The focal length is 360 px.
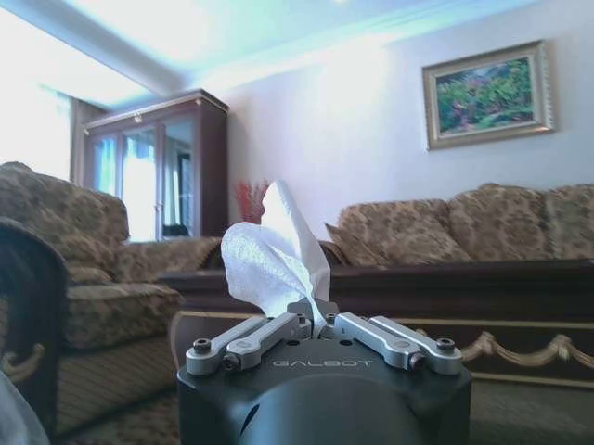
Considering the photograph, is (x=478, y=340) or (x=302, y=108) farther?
(x=302, y=108)

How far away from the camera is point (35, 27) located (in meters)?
2.646

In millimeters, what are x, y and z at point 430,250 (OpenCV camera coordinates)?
(805, 152, 2124)

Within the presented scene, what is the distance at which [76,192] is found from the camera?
181.8 centimetres

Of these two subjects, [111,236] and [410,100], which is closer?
[111,236]

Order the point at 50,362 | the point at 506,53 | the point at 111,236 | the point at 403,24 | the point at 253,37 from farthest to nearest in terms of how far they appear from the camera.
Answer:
the point at 253,37 > the point at 403,24 > the point at 506,53 > the point at 111,236 > the point at 50,362

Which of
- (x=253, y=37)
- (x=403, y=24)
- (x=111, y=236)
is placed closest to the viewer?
(x=111, y=236)

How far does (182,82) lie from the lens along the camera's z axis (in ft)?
12.475

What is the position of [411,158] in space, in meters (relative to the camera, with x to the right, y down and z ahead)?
(0.908, -0.512, 2.771)

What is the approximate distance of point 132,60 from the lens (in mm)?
3401

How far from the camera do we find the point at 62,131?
147.68 inches

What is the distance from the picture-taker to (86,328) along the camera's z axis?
1118mm

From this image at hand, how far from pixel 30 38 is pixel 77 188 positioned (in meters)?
1.834

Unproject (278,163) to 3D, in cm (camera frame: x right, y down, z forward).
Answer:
(-12.3, -54.9, 325.4)

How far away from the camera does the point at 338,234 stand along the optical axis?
2149mm

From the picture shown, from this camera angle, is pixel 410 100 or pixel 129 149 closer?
pixel 410 100

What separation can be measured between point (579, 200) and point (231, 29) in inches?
111.18

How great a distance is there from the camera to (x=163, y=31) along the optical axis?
10.050ft

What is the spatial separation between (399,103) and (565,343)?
2.571m

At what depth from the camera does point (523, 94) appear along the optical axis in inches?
97.56

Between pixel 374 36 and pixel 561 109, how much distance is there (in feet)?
4.901

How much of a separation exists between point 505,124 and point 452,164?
1.406 feet

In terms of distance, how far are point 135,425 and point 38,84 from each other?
12.074 ft
